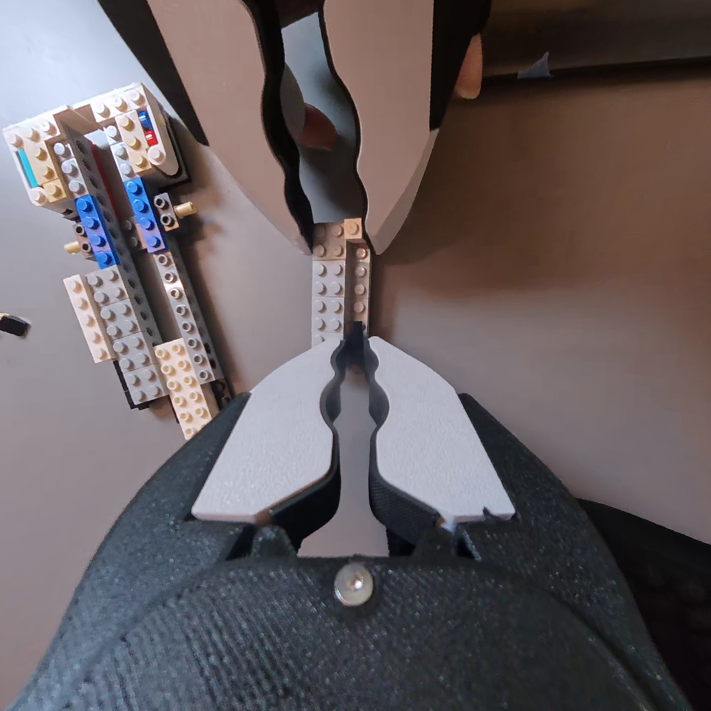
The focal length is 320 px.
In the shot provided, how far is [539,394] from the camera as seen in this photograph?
0.164 metres

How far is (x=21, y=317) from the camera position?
17.0 cm

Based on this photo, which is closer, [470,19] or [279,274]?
[470,19]

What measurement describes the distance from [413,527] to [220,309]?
14.1 cm

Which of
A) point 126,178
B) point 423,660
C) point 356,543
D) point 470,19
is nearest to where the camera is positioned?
point 423,660

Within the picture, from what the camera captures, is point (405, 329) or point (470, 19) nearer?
point (470, 19)

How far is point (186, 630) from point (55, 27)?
254 millimetres

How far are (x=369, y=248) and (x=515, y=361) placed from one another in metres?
0.092

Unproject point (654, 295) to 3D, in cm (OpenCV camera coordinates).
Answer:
(14.6, -2.9, 15.8)

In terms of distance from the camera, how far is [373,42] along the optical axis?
8.3 centimetres

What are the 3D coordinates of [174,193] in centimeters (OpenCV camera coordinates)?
(-9.0, -8.0, 16.2)

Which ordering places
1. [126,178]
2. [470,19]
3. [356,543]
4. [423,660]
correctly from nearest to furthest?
[423,660] → [470,19] → [126,178] → [356,543]

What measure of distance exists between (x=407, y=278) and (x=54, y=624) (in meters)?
0.277

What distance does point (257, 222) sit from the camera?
0.162m

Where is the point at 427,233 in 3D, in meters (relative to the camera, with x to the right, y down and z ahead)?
(0.036, -0.060, 0.160)

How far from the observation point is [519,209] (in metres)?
0.157

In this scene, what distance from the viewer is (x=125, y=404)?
172mm

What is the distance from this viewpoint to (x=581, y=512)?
0.064m

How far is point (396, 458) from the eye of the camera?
7.5cm

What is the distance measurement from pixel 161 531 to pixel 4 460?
0.642 feet

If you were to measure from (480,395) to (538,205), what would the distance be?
96mm

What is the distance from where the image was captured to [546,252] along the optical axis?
158 millimetres

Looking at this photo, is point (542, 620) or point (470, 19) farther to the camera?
point (470, 19)
